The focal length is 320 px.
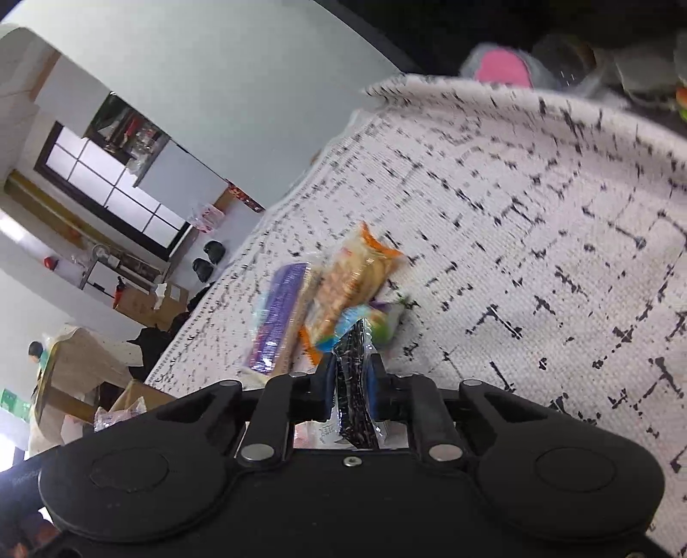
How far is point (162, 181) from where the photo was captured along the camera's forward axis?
2125mm

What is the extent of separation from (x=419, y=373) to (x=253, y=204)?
1746mm

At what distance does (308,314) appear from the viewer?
248mm

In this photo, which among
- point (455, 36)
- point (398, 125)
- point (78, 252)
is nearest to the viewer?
point (455, 36)

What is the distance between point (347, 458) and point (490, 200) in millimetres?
187

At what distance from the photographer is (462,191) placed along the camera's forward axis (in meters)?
0.21

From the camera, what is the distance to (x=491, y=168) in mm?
202

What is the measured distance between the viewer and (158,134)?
200.5cm

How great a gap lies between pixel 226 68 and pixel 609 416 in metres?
1.39

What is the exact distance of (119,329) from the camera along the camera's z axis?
4.966ft

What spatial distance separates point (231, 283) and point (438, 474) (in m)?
0.42

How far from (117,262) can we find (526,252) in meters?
3.31

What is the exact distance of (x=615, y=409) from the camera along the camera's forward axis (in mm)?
95

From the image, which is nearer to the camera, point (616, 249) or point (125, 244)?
point (616, 249)

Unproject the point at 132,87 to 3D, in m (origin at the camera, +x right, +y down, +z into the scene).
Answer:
(-0.872, -0.776, 0.863)

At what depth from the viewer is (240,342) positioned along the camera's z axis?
34.9 centimetres

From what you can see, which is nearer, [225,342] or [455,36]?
[455,36]

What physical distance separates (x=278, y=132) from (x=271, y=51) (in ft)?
1.17

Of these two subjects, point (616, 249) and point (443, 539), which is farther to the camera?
point (616, 249)

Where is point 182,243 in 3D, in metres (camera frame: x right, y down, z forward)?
(-1.688, -0.398, 2.855)

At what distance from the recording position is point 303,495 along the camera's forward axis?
0.150ft

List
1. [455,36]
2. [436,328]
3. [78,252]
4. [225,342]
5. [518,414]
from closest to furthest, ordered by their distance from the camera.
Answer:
[518,414]
[436,328]
[455,36]
[225,342]
[78,252]

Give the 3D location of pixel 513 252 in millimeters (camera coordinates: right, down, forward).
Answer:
(92, -18, 168)
